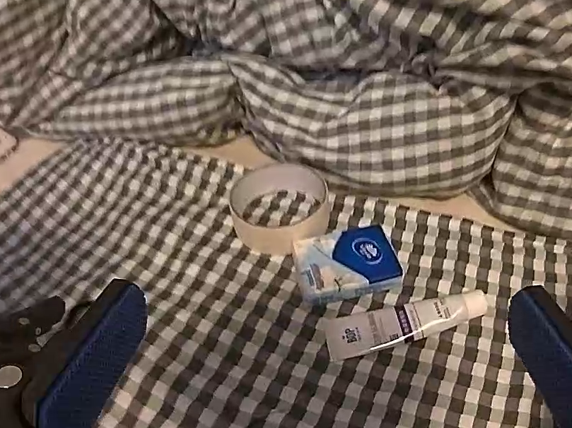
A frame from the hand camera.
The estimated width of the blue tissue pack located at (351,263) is 7.4 cm.
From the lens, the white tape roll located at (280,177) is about 39.2 cm away.
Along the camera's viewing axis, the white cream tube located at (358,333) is 28.3 cm out.
